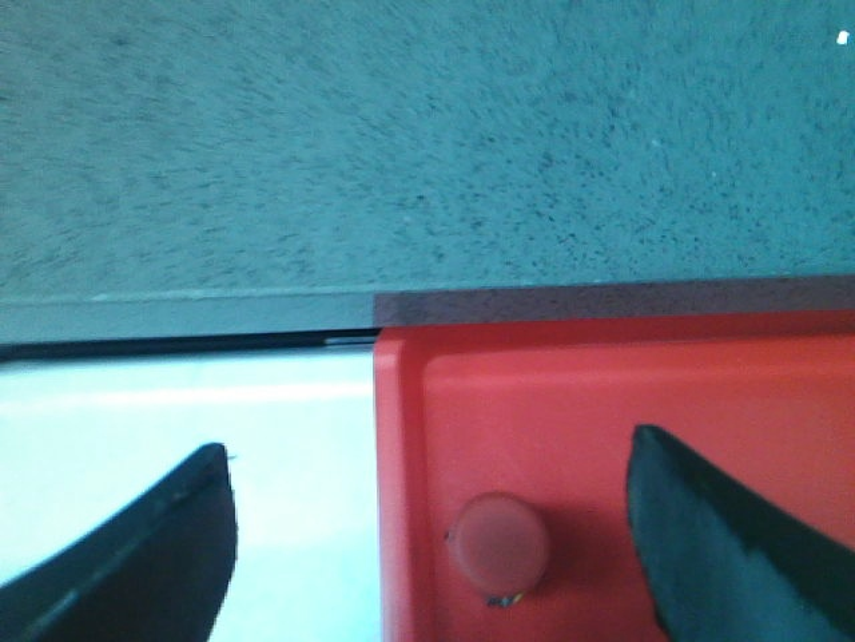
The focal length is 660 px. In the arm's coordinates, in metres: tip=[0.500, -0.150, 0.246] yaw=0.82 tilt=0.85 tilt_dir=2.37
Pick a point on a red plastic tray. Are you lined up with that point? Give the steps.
Red plastic tray: pixel (524, 408)
Going straight down, the gripper lands at: (430, 590)
Gap right in the image ≈ 0.051 m
Gap up in the image ≈ 0.086 m
Image right, in the arm's axes = (cos(yaw), sin(yaw)) = (cos(0.82), sin(0.82)) = (0.682, 0.731)
Image up, in the arm's axes = (-sin(yaw), cos(yaw)) = (-0.731, 0.682)
Move = gap right * image right + gap up * image up = 0.051 * (0.682, 0.731) + 0.086 * (-0.731, 0.682) = (-0.028, 0.096) m
New position = tip + move = (0.500, -0.150) + (-0.028, 0.096) = (0.472, -0.054) m
Length of the move = sqrt((-0.028)^2 + 0.096^2) = 0.100 m
Lined up (within 0.02 m)? 0.100 >= 0.02, so no
